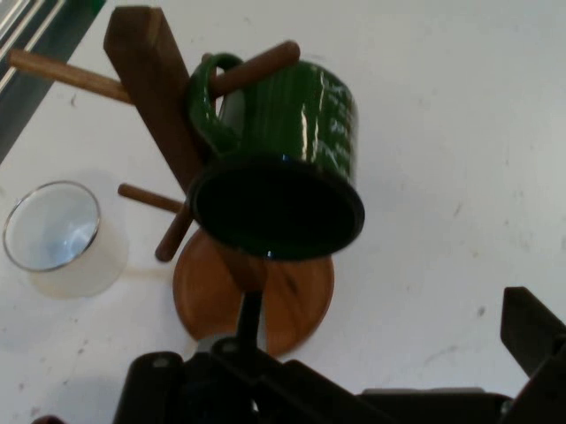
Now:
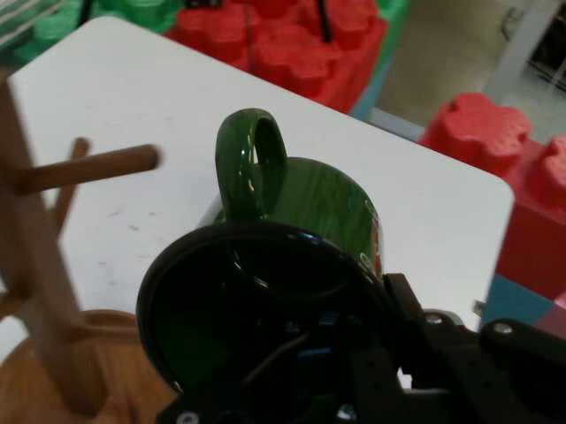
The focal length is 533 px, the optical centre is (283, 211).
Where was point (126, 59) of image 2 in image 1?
out of view
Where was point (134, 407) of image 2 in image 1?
[291, 279]
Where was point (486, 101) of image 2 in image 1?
out of view
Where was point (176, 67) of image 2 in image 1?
out of view
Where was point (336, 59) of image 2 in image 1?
out of view
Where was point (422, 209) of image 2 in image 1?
[523, 51]
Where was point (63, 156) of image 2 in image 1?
hidden
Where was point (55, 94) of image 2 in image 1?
hidden
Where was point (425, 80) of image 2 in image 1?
out of view
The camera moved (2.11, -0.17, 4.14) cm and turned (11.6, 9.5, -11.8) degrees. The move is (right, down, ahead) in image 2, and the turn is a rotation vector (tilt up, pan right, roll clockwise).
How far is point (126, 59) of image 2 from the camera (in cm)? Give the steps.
In image 1: out of view, so can't triangulate
Estimated depth ≈ 70.8 cm
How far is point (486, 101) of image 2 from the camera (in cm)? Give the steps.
In image 1: out of view, so can't triangulate
Estimated depth ≈ 84.0 cm
